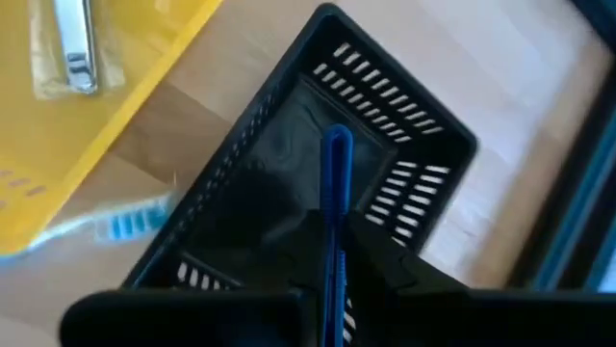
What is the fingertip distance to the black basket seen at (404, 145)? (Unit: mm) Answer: 109 millimeters
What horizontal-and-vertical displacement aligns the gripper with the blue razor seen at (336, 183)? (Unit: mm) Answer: left: 1 millimeter, then up: 19 millimeters
